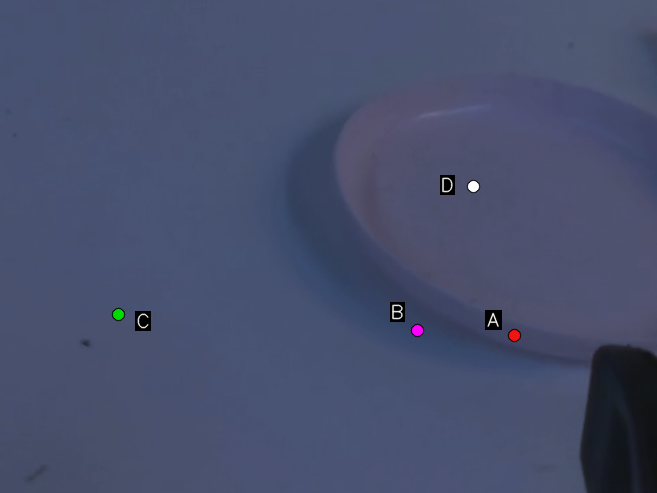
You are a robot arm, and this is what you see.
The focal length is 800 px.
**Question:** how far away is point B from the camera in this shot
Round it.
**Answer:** 0.29 m

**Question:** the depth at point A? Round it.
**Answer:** 0.28 m

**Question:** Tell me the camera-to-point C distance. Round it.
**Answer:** 0.28 m

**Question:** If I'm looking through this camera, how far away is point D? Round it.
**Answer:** 0.36 m

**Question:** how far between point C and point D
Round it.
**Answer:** 0.17 m

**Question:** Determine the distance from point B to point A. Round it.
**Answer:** 0.04 m

